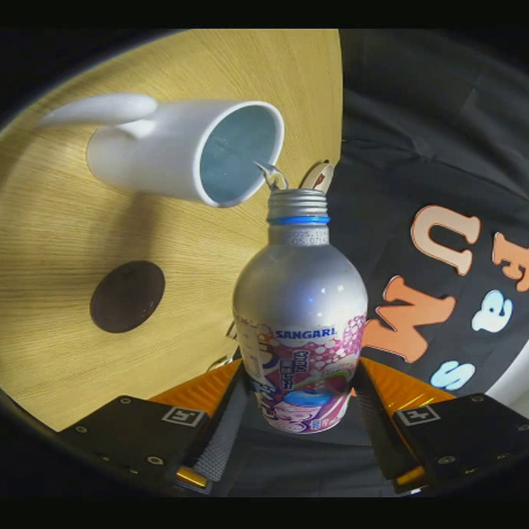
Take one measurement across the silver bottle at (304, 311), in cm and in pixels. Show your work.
True size ~ 6.1 cm
Edges: (233, 311), (365, 311)
Apparent size = 365 - 233 = 132 px
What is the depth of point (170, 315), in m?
0.31
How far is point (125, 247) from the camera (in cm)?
19.2
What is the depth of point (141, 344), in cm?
26.4
